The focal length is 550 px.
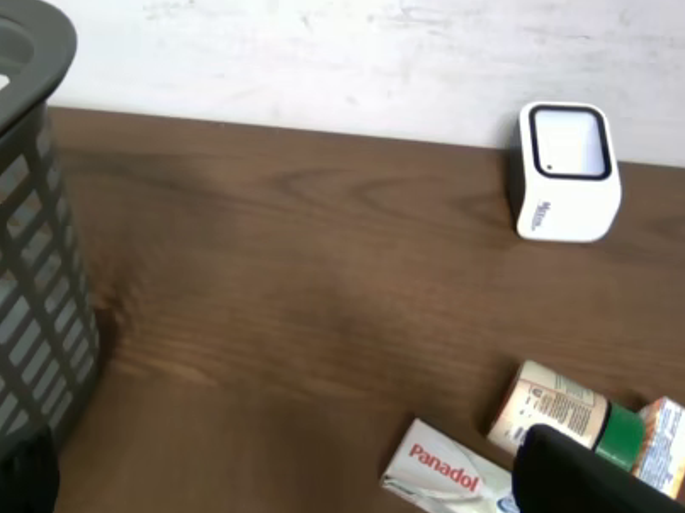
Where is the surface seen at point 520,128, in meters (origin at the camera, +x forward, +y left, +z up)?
(0.557, -0.171, 0.125)

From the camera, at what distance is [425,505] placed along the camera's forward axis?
37.9 centimetres

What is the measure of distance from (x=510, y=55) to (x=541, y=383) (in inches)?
13.56

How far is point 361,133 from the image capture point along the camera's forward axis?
26.03 inches

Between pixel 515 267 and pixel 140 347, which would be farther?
pixel 515 267

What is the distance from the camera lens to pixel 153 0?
0.561 metres

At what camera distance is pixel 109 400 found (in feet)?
1.363

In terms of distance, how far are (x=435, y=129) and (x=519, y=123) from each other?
108 millimetres

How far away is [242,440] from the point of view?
0.407m

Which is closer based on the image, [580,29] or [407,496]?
[407,496]

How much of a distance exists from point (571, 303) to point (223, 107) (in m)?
0.432

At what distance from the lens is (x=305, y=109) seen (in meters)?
0.644

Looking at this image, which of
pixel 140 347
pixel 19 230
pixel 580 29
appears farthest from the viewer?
pixel 580 29

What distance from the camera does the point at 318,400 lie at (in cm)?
43.4

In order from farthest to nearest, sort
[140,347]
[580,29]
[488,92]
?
[488,92] > [580,29] > [140,347]

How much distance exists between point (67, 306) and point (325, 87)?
396 millimetres

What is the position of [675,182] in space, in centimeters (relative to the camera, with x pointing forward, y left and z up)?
(63.7, -35.8, 8.0)

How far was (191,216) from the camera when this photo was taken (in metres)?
0.551

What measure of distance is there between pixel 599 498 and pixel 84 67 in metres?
0.698

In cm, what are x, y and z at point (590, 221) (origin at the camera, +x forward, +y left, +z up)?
(54.4, -23.0, 3.3)

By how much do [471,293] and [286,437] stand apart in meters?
0.216

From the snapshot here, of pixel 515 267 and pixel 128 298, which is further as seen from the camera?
pixel 515 267

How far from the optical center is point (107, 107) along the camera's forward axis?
2.186ft
